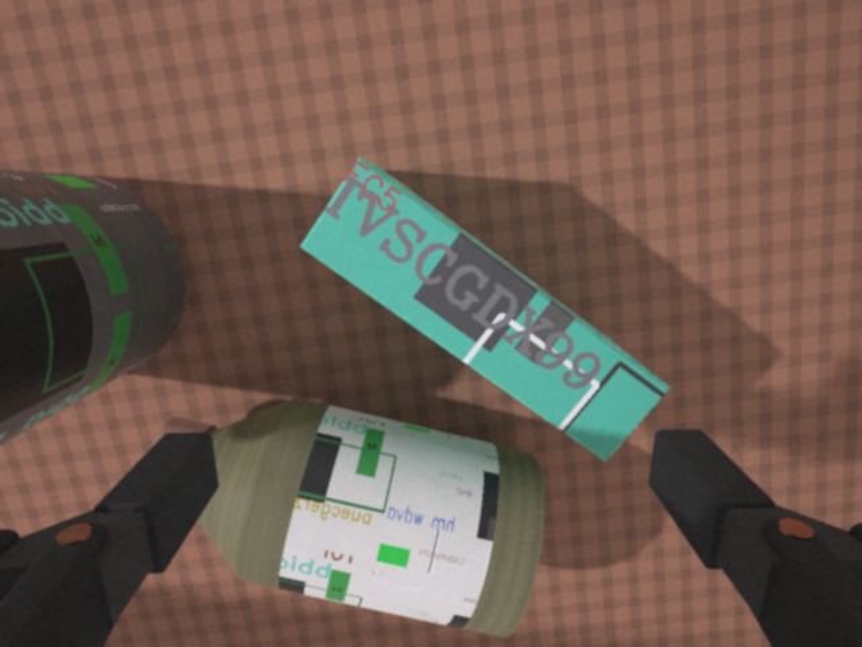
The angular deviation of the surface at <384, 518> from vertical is 62 degrees.
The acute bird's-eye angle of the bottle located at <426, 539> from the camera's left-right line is 14 degrees.
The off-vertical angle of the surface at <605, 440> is 90 degrees.
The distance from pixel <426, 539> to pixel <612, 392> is 0.069m.
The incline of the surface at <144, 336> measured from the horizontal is 90 degrees.
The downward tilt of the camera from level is 77 degrees.
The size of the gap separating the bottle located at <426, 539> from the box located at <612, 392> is 0.021m.
